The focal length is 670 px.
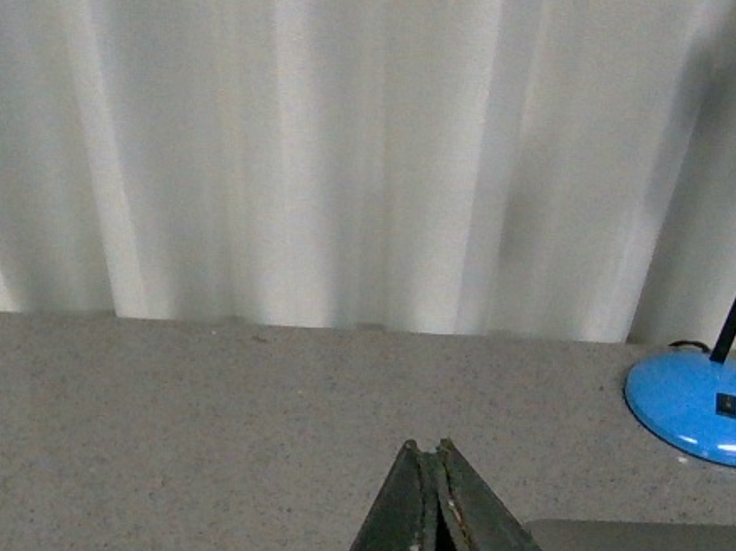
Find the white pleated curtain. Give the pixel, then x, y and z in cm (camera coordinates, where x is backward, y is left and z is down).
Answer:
[242, 113], at (-56.3, 10.4, -13.3)

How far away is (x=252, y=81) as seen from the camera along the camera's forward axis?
0.545 m

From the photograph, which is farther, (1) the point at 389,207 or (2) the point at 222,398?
(1) the point at 389,207

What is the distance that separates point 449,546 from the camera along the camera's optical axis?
79 millimetres

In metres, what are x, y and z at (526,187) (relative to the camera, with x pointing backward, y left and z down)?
(-0.619, -0.144, -0.079)

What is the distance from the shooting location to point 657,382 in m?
0.567

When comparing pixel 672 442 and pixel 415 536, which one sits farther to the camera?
pixel 672 442

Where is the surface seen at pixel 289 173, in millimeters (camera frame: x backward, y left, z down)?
(-568, 66, -84)

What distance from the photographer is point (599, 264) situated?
0.626 meters

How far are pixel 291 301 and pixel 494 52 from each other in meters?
0.280

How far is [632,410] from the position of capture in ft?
1.832

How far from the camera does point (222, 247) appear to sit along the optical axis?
64.1 centimetres

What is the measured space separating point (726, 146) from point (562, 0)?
0.198 meters

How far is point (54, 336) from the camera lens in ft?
2.005

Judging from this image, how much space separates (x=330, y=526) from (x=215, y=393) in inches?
6.72

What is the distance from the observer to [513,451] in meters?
0.508

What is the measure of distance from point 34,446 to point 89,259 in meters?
0.222

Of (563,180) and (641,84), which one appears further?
(563,180)
